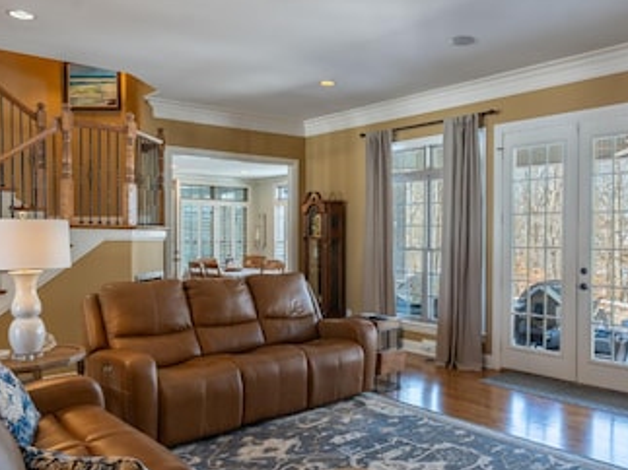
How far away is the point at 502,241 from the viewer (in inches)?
213

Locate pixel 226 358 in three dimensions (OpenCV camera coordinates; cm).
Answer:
(-57, 83, 403)

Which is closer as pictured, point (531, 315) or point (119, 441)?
point (119, 441)

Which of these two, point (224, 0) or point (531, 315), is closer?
point (224, 0)

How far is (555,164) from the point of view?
5000 mm

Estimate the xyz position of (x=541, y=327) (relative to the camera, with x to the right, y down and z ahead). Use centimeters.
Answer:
(206, 84, 511)

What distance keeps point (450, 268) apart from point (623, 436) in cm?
241

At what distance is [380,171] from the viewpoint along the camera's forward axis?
257 inches

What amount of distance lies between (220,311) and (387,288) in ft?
8.49

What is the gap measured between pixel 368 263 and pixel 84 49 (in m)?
3.47

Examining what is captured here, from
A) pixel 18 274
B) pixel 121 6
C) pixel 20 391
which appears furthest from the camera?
pixel 121 6

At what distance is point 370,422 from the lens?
12.9 ft

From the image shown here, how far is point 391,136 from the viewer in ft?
21.1

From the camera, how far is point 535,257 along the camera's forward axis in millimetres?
5156

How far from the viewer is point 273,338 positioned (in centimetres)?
454

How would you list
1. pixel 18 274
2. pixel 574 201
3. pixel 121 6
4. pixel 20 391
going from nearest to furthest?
pixel 20 391, pixel 18 274, pixel 121 6, pixel 574 201

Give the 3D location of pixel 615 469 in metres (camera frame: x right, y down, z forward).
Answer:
(1.64, 1.27, 3.01)

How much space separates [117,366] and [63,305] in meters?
2.01

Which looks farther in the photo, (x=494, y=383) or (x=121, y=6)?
(x=494, y=383)

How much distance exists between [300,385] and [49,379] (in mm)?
1650

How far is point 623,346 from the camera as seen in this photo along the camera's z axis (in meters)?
4.50

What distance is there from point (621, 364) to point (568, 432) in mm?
1233

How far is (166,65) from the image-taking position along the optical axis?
534cm
